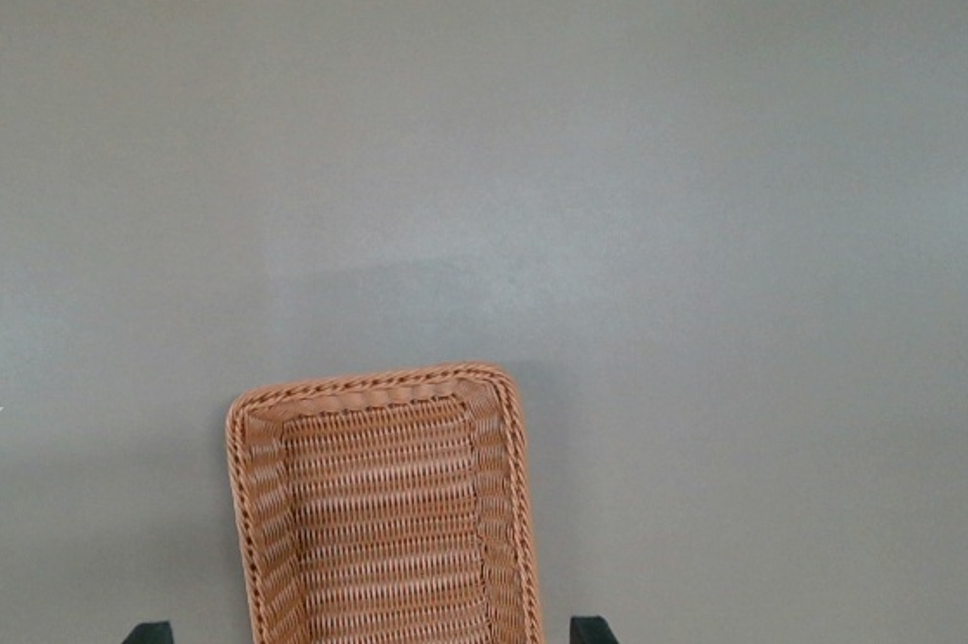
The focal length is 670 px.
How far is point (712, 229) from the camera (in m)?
0.608
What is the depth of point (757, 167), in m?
0.605
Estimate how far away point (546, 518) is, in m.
0.624
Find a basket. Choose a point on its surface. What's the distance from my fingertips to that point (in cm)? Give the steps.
Where the fingertips would meet: at (373, 630), depth ≈ 16.4 cm
Basket: at (381, 492), depth ≈ 61.3 cm
Ahead = object depth − fingertip depth = 61.3 − 16.4 = 44.9 cm
Right of the fingertips ≈ -2.2 cm
Down from the fingertips ≈ 3.7 cm
Total distance = √(ahead² + right² + down²) = √(44.9² + (-2.2)² + 3.7²) = 45.1 cm
